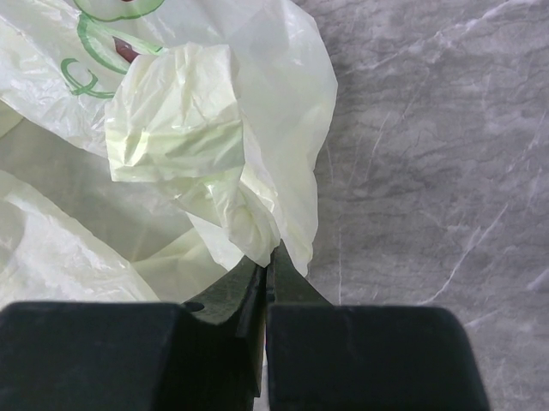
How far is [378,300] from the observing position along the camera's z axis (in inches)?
9.55

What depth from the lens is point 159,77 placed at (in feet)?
0.326

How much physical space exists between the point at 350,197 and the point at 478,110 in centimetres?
9.9

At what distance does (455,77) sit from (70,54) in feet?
0.714

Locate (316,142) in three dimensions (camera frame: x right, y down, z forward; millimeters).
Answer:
(21, -38, 208)

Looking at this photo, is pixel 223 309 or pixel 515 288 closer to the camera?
pixel 223 309

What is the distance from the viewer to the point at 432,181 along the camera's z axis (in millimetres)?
227

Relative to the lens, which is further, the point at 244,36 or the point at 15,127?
the point at 15,127

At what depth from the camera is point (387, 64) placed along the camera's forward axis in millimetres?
227

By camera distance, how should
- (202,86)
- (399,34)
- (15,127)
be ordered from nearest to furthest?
(202,86), (399,34), (15,127)

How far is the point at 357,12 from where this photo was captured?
22.9 cm

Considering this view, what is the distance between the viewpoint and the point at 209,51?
101 mm

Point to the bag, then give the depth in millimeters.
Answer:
[189,120], 95 millimeters

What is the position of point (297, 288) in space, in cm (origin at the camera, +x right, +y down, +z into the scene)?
(0.4, 2.2, 8.8)

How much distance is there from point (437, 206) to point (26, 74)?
0.780ft

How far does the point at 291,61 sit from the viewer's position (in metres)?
0.206

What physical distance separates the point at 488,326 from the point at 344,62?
0.207 metres

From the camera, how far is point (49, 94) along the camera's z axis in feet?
0.466
